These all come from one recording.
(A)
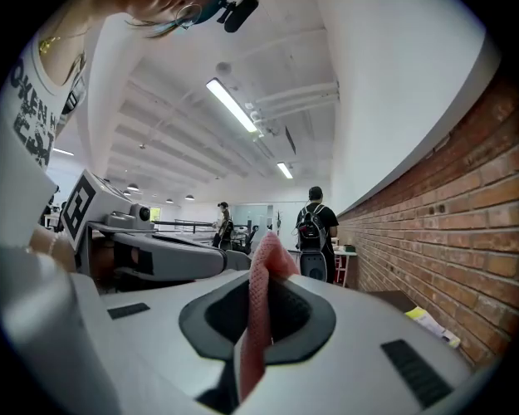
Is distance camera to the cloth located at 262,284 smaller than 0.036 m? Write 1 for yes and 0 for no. 0
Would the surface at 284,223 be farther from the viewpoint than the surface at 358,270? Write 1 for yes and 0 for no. 1
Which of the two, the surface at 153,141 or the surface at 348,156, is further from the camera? surface at 153,141
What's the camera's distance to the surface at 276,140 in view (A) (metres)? 2.52
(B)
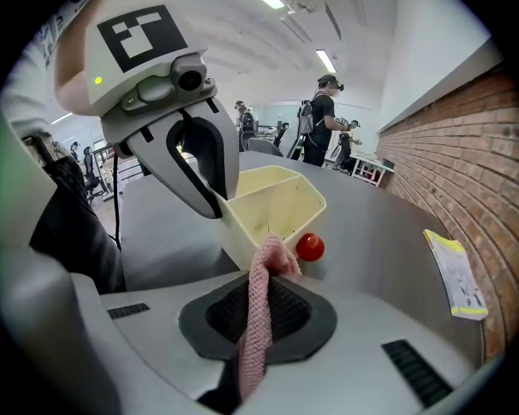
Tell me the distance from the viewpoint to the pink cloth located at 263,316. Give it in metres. 0.07
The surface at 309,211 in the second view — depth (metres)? 0.17
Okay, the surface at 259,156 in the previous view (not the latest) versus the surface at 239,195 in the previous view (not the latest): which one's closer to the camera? surface at 259,156 in the previous view (not the latest)
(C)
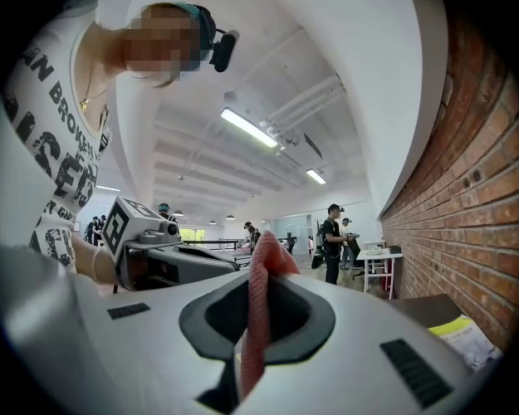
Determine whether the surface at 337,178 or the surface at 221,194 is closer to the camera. surface at 337,178
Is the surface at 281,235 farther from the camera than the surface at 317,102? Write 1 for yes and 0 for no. 1
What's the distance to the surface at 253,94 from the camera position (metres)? 1.66
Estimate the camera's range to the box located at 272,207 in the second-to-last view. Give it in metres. 0.16
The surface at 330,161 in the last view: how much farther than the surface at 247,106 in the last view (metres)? 1.56
